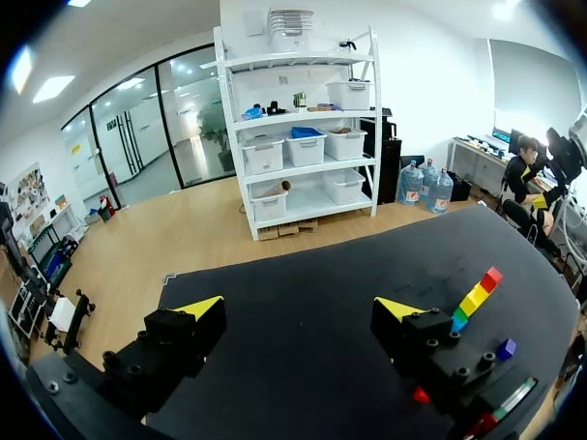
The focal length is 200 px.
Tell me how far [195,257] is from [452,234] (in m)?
1.721

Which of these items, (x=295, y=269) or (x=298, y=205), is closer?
(x=295, y=269)

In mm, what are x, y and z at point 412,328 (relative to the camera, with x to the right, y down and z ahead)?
(46, 42, 61)

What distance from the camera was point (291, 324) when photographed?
1.086ft

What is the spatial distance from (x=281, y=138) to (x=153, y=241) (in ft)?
5.454

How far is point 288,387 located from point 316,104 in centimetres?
190.3

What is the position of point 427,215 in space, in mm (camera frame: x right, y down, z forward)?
(1328, -57, 1703)

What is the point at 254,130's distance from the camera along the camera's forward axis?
1625 mm

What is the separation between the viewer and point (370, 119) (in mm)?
1526

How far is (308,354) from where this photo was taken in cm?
27.9

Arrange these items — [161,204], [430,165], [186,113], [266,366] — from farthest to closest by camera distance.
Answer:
[161,204] → [186,113] → [430,165] → [266,366]

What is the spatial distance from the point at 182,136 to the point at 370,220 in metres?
2.691

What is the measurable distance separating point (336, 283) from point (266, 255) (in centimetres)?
117.7

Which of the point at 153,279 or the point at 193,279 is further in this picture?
the point at 153,279

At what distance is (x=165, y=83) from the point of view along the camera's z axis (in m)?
1.922

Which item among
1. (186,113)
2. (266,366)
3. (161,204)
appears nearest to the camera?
(266,366)

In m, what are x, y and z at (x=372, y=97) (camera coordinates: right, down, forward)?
(0.687, -1.085, 1.456)

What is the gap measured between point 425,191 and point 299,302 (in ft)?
6.632

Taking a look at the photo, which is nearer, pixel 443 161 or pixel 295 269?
pixel 295 269

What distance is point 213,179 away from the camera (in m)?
2.922

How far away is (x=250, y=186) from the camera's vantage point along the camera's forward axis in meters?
1.643

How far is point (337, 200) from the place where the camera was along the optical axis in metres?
1.713

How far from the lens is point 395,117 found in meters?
1.737
